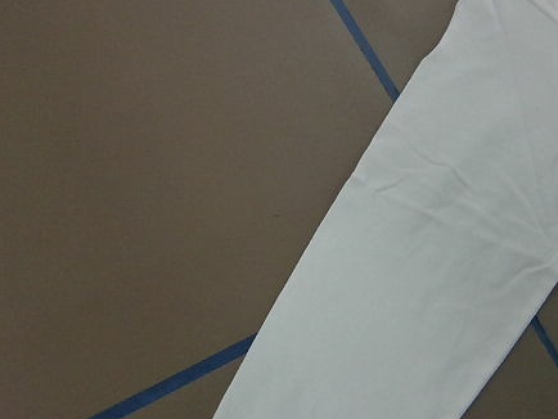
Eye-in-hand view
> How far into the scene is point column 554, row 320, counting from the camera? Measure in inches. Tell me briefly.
17.8 in or so.
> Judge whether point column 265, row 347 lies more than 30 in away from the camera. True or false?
False
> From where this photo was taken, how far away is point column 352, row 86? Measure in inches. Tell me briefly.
Point column 352, row 86 sits about 20.3 in away.
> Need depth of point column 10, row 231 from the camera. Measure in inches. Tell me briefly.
It's roughly 17.8 in from the lens.
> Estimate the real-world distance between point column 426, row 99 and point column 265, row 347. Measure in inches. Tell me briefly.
They're about 10.0 in apart.
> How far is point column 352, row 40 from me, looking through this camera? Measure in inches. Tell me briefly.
Close to 21.0 in.
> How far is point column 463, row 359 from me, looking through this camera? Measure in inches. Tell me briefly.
Estimated at 17.2 in.
